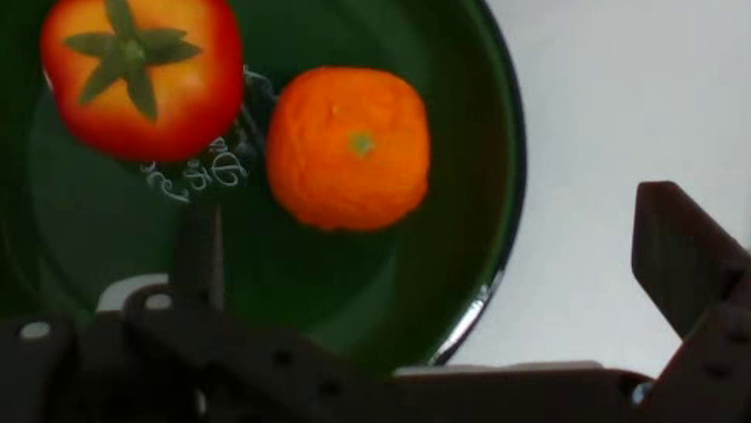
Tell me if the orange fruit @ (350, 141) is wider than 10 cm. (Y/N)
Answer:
N.
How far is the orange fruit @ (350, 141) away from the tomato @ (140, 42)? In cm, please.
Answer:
7.8 cm.
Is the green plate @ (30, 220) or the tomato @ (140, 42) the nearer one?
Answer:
The tomato.
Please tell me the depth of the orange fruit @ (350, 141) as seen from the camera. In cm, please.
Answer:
31.6 cm.
